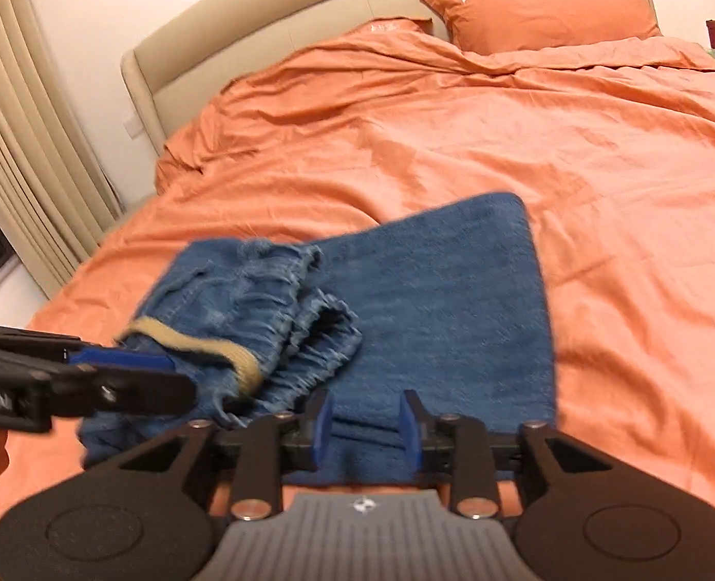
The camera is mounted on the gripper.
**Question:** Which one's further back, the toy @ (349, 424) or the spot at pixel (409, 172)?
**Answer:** Not visible.

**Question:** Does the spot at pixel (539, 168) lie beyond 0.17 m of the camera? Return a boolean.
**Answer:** True

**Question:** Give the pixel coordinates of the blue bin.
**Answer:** Not in the image.

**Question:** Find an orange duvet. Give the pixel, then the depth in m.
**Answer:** (576, 140), 0.36 m

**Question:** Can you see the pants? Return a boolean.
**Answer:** True

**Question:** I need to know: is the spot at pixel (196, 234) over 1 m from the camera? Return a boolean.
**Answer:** False

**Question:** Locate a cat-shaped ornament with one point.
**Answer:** Not in frame.

